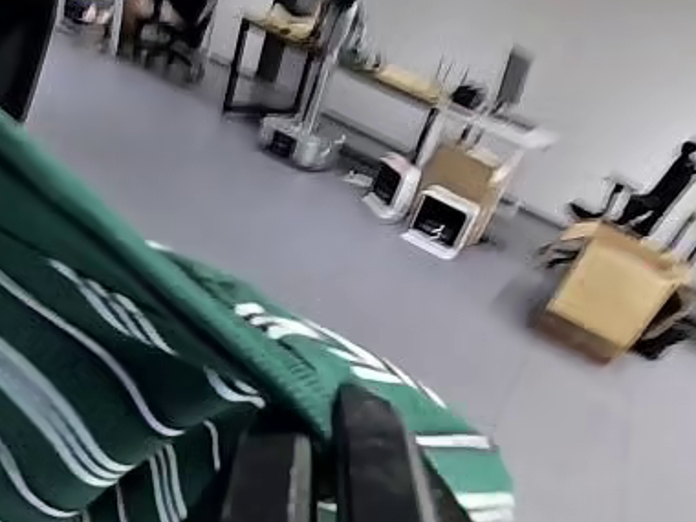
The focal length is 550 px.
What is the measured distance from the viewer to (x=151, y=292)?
0.305 ft

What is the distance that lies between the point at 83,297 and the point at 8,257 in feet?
0.07

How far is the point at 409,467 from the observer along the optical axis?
6.6 cm

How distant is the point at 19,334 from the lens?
12.1cm

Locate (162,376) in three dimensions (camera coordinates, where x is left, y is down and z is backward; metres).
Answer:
(0.037, 0.023, -0.108)

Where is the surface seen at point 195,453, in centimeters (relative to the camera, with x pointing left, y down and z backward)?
(3.2, 4.0, -11.2)

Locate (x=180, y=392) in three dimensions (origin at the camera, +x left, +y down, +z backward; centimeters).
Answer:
(3.3, 2.6, -10.6)

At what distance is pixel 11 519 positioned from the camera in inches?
5.18

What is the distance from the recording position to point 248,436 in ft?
0.24

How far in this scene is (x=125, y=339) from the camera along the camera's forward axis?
11.0 centimetres

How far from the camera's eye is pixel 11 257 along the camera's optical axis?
11.6 cm

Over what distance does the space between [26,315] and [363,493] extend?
0.09 metres

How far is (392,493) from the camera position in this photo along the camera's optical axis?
62 mm

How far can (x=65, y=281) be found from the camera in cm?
11.2
